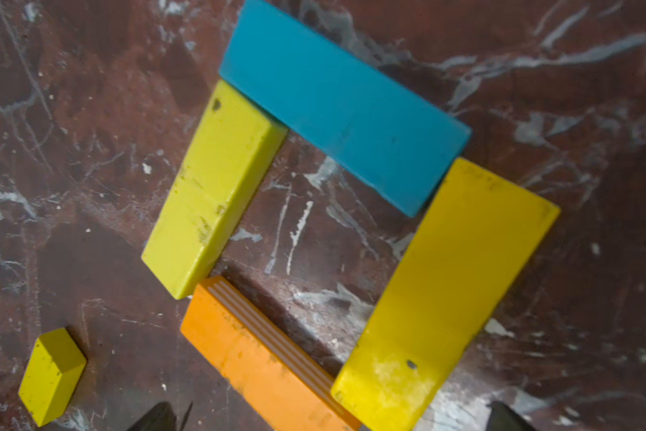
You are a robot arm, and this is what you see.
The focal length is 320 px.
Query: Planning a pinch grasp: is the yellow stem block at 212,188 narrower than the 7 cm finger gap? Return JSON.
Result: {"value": true}
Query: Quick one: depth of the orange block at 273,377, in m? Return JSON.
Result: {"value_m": 0.13}
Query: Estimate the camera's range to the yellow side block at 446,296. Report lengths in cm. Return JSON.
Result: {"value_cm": 10}
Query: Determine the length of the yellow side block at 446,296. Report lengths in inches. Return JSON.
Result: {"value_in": 4}
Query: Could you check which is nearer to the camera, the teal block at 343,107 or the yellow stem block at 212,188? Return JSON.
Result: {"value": "teal block"}
